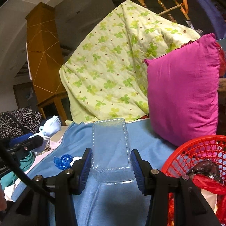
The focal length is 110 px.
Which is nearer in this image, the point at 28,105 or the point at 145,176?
the point at 145,176

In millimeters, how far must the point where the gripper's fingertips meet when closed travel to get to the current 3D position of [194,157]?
202

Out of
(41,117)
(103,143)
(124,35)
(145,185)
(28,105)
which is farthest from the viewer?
(28,105)

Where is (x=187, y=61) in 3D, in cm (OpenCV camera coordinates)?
(20.1, -14.4, 21.4)

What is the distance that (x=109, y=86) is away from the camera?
3.477 ft

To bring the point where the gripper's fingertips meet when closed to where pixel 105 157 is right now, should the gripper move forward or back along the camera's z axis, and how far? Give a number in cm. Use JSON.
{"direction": "back", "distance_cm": 1.8}

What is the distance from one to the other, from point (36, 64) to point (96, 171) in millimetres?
1524

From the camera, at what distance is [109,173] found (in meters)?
0.098

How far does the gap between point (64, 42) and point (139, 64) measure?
352.4 cm

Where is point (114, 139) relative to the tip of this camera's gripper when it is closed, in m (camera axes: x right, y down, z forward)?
(0.004, -0.018, -0.005)

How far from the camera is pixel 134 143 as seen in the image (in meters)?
0.491

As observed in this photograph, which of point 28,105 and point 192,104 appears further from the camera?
point 28,105

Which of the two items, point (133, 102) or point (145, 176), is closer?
point (145, 176)

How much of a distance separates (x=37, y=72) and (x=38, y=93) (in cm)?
28.5

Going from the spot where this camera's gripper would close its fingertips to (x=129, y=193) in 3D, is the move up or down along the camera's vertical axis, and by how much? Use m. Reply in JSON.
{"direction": "down", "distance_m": 0.176}

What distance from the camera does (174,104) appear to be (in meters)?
0.285

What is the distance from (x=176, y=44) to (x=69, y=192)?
0.634 metres

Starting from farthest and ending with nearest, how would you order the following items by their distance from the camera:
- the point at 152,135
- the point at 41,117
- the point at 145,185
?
the point at 41,117 > the point at 152,135 > the point at 145,185

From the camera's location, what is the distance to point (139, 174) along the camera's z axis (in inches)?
3.12

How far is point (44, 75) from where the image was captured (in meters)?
1.046

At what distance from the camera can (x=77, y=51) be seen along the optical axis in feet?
3.628

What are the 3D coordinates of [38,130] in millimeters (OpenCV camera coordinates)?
(-731, 159, 855)

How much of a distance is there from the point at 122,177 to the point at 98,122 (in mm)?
75

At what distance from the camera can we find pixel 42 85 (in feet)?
3.576

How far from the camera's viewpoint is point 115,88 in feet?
3.416

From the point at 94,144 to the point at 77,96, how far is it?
103.0 cm

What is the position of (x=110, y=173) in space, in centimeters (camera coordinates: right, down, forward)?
(-0.3, 6.2, 9.8)
